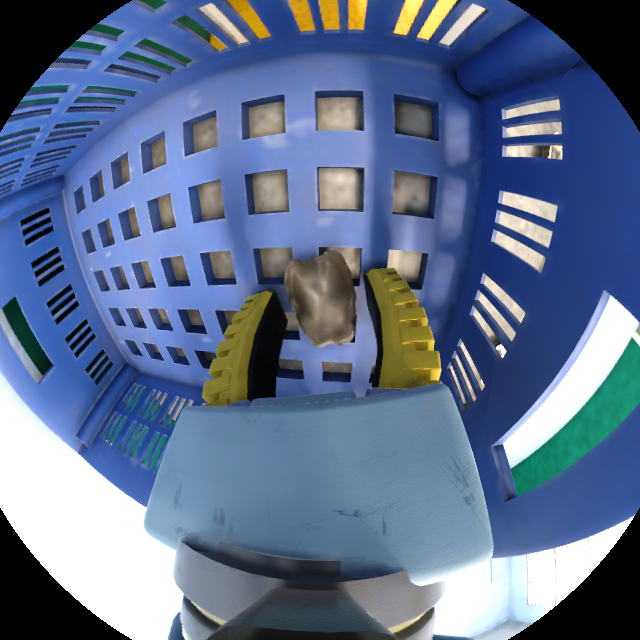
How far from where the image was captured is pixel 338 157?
98mm

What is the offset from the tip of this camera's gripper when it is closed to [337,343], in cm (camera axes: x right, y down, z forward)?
(1.0, 2.8, 1.3)

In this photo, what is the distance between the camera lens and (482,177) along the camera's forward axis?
8.6 centimetres

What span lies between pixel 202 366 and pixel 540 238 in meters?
0.339

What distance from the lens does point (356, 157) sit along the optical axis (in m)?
0.097

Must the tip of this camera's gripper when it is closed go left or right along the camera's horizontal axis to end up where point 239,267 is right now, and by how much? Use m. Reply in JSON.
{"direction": "left", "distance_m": 0.056}

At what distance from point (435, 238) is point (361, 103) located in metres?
0.094

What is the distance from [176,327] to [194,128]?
0.171 metres

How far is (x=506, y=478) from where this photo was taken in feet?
0.199

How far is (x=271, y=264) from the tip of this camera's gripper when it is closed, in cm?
4.7

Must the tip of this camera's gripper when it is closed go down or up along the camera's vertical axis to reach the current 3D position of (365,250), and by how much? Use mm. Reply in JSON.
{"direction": "up", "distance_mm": 30}

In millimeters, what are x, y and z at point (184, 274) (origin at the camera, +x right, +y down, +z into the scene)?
(-114, -38, 162)

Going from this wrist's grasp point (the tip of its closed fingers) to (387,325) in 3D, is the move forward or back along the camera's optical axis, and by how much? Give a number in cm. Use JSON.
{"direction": "back", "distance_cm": 5.5}

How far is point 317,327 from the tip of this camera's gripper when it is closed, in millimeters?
22

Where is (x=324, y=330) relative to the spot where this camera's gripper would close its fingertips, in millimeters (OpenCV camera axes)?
(1, 19, 14)

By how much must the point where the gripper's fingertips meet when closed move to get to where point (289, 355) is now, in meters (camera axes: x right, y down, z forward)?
(-0.027, 0.041, 0.045)

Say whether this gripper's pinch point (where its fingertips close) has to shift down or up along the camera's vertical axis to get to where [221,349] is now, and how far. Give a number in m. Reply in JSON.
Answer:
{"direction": "down", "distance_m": 0.025}

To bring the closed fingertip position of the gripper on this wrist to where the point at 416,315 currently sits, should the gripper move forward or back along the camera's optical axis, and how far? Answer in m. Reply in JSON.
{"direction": "back", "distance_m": 0.056}

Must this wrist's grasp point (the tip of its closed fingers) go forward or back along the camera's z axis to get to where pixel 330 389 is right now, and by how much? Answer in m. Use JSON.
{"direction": "forward", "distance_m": 0.066}

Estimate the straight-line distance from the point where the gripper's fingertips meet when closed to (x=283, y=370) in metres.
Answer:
0.101
